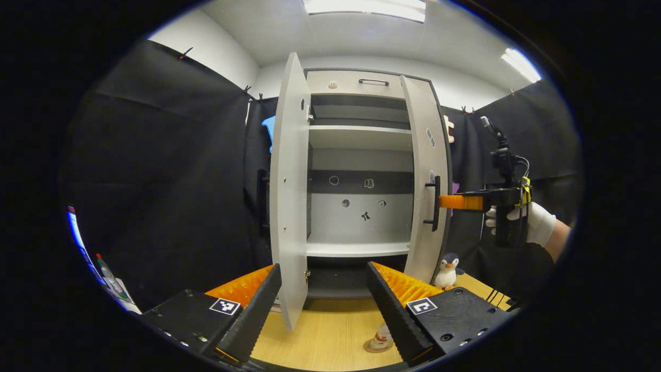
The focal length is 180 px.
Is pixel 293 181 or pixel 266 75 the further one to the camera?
pixel 266 75

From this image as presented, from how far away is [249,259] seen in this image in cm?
104.7

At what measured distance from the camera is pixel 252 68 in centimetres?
132.2

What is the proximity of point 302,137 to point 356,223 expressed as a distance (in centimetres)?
51.9

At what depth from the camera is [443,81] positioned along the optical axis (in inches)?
52.74

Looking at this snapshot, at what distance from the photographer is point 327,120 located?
2.469ft

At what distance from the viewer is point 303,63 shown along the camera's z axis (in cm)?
142.2

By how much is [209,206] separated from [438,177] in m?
0.993

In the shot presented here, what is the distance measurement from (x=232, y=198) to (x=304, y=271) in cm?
74.2

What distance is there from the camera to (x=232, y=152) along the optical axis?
3.060 feet

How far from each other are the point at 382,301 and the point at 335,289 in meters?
0.573

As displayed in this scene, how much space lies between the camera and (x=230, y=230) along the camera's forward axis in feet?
2.950

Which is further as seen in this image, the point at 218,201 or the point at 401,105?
the point at 218,201

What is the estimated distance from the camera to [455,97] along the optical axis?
132.7 cm

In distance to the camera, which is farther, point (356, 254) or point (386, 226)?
point (386, 226)

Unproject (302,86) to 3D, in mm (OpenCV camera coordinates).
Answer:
(-71, -288, 374)

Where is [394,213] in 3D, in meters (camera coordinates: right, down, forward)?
(0.302, 0.148, 0.771)
